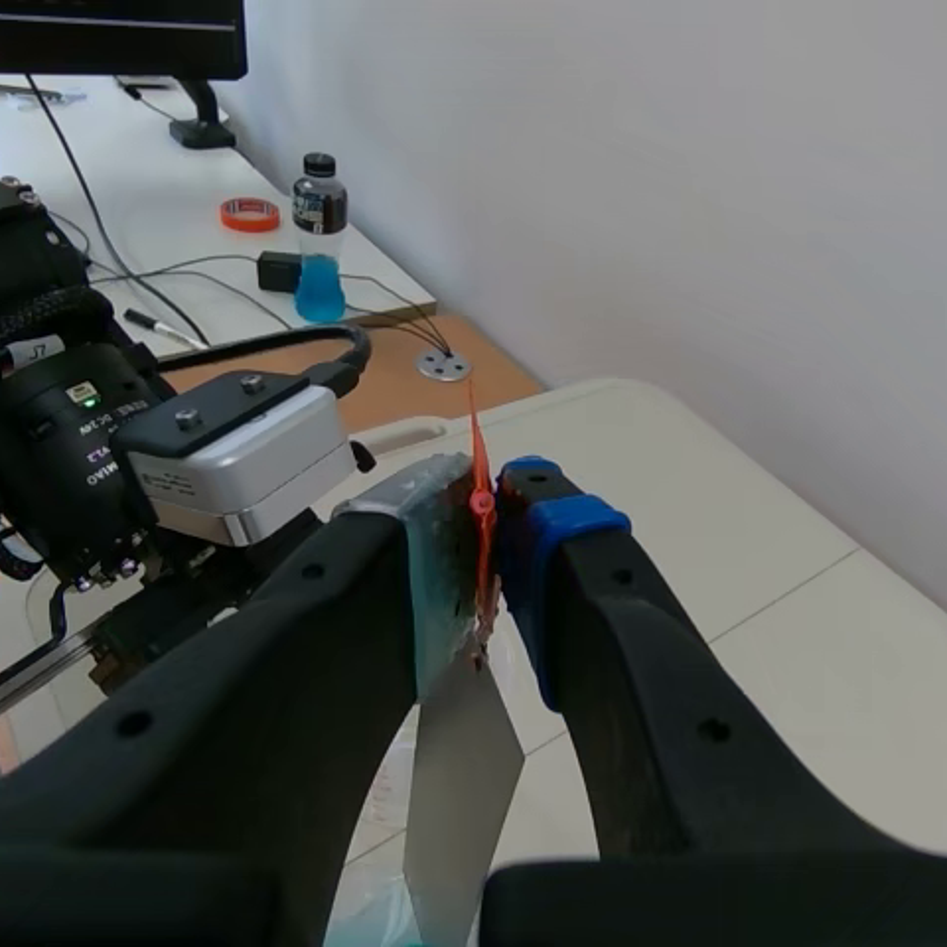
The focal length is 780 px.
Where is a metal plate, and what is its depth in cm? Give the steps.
Location: (438, 365)
Endpoints: (416, 362), (471, 370)
Apparent size = √((471 − 416)² + (370 − 362)²) = 56 px
Actual size ≈ 7.7 cm
Depth = focal length × actual size ÷ apparent size = 780 × 7.7 ÷ 56 = 107.2 cm
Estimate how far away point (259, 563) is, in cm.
24.2
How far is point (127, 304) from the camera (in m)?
1.038
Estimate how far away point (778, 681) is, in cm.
48.9
